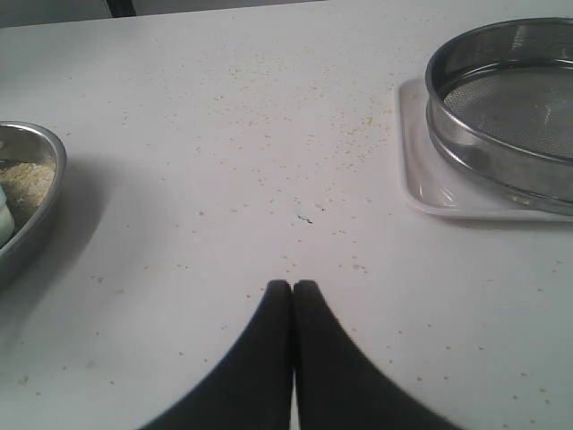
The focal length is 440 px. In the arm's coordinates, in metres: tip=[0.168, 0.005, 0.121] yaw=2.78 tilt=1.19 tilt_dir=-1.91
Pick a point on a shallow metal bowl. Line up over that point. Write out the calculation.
Shallow metal bowl: pixel (28, 206)
Spot straight below the gripper: below the picture
Gap right in the picture ≈ -0.219 m
Gap up in the picture ≈ 0.195 m
Picture right, in the arm's axes = (cos(yaw), sin(yaw)) = (cos(2.78), sin(2.78)) = (-0.935, 0.354)
Picture up, in the arm's axes = (-sin(yaw), cos(yaw)) = (-0.354, -0.935)
Move = gap right × picture right + gap up × picture up = -0.219 × (-0.935, 0.354) + 0.195 × (-0.354, -0.935) = (0.136, -0.260) m
Target = tip + move = (0.168, 0.005) + (0.136, -0.260) = (0.304, -0.255) m
Distance to move = √(0.136² + (-0.260)²) = 0.293 m
Lined up already (within 0.02 m)? 0.293 ≥ 0.02, so no
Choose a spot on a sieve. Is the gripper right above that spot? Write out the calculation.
Sieve: pixel (500, 142)
Spot straight below the gripper: below the picture
Gap right in the picture ≈ 0.131 m
Gap up in the picture ≈ 0.164 m
Picture right, in the arm's axes = (cos(yaw), sin(yaw)) = (cos(2.78), sin(2.78)) = (-0.935, 0.354)
Picture up, in the arm's axes = (-sin(yaw), cos(yaw)) = (-0.354, -0.935)
Move = gap right × picture right + gap up × picture up = 0.131 × (-0.935, 0.354) + 0.164 × (-0.354, -0.935) = (-0.181, -0.107) m
Target = tip + move = (0.168, 0.005) + (-0.181, -0.107) = (-0.013, -0.102) m
Distance to move = √((-0.181)² + (-0.107)²) = 0.210 m
Lined up (within 0.02 m)? 0.210 ≥ 0.02, so no
